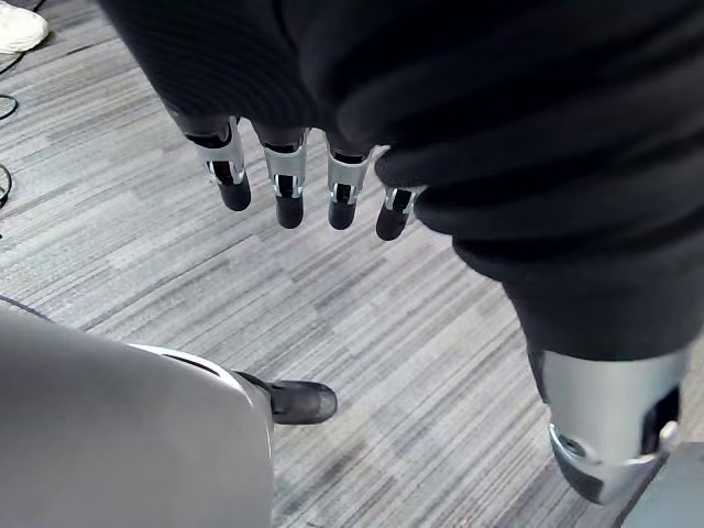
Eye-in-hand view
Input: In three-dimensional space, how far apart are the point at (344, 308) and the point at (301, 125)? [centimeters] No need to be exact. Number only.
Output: 56
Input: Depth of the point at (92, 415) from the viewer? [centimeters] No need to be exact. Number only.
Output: 14
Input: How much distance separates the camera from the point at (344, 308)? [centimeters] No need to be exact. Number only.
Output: 63
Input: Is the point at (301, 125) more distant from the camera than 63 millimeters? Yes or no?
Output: Yes
